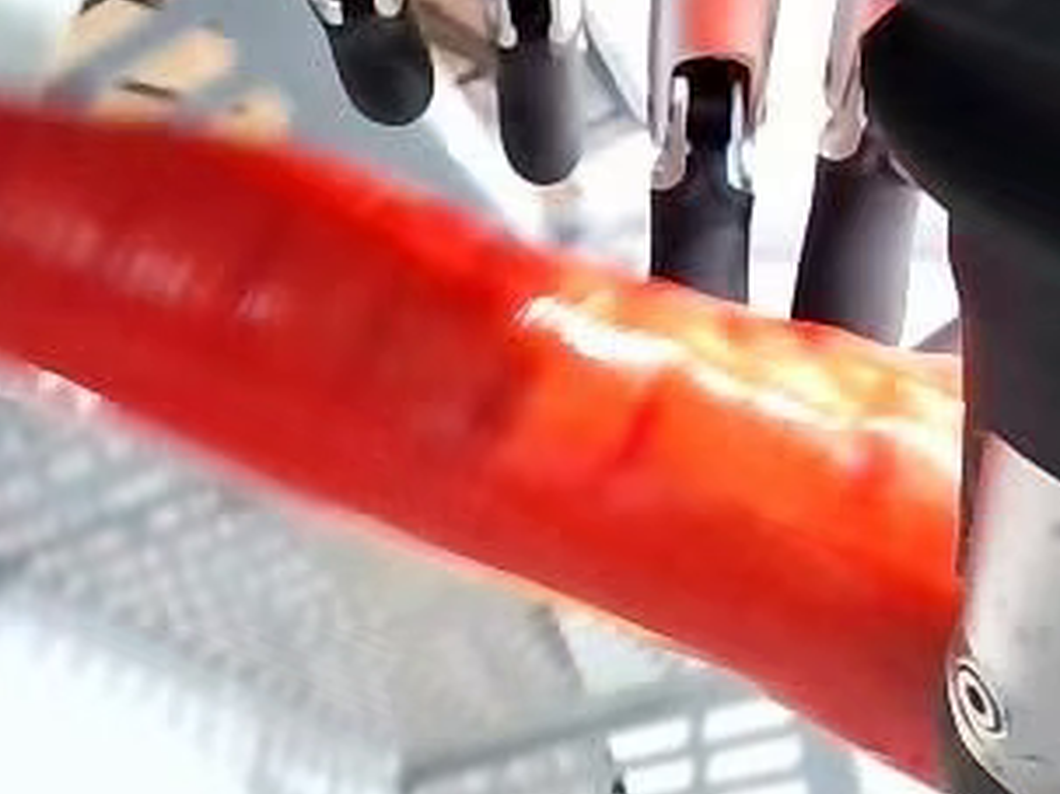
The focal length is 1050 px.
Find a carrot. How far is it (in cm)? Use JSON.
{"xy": [729, 477], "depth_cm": 11.6}
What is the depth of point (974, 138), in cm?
6.6
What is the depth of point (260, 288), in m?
0.123
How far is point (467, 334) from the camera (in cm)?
12.1
